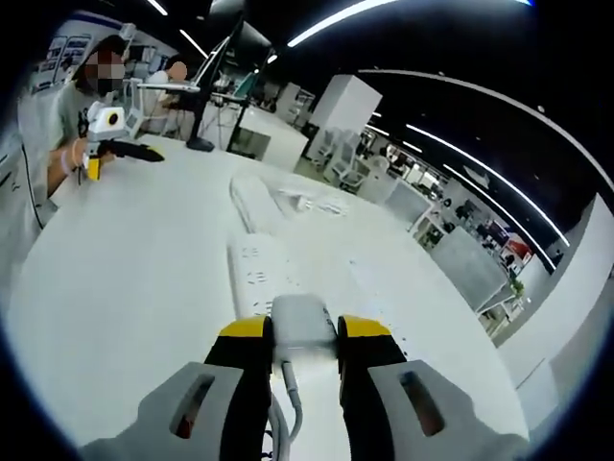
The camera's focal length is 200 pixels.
farther from viewpoint the point at [147, 270] vs the point at [145, 176]	The point at [145, 176]
larger camera distance the point at [328, 387] or the point at [184, 191]	The point at [184, 191]
direct distance the point at [147, 270]–the point at [255, 199]	313 mm
measured depth of the point at [421, 202]	1640 mm
the point at [255, 199] observed depth	469 mm
the point at [456, 190] camera distance	3528 mm
3D dist the point at [328, 387] to the point at [145, 176]	493 mm
3D distance between the point at [456, 190] and the point at [421, 202]	2994 mm
